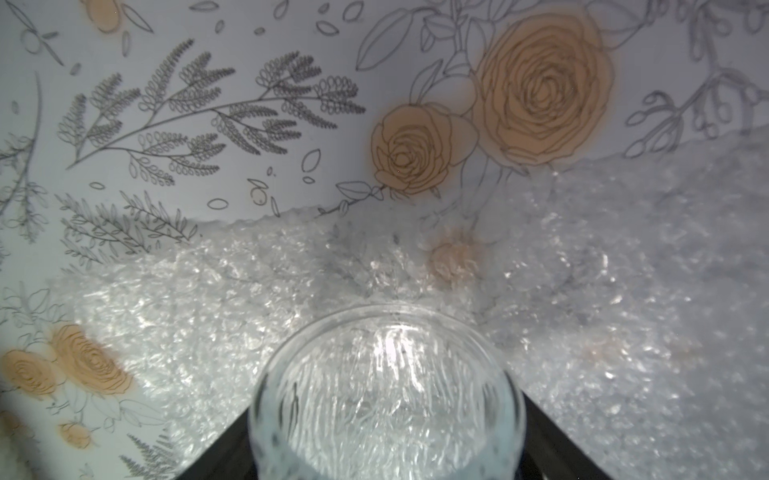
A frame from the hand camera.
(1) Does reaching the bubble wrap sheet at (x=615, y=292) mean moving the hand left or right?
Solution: Right
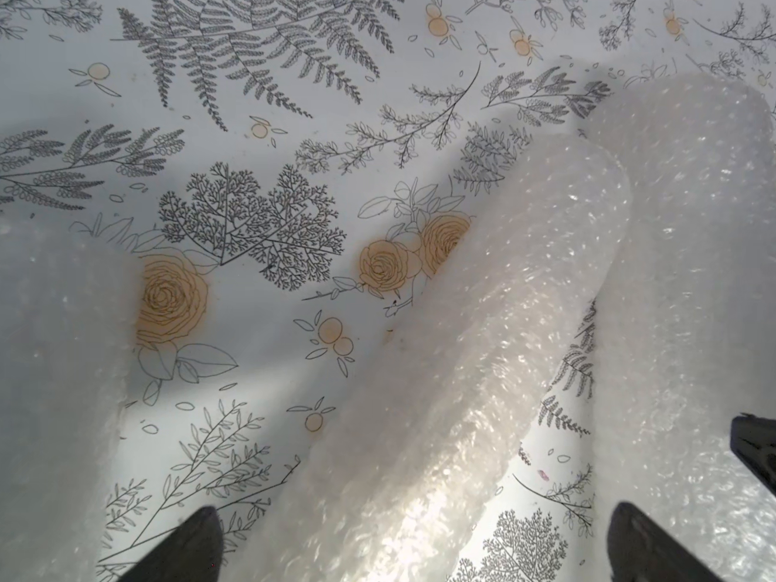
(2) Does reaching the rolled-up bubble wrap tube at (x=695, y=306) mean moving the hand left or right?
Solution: Right
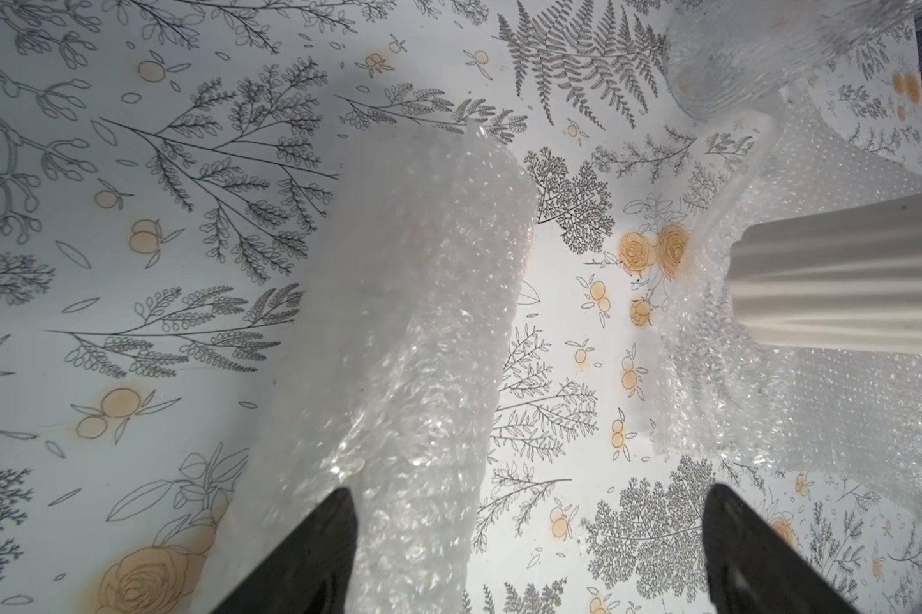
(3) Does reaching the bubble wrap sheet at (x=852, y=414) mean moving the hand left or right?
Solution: Right
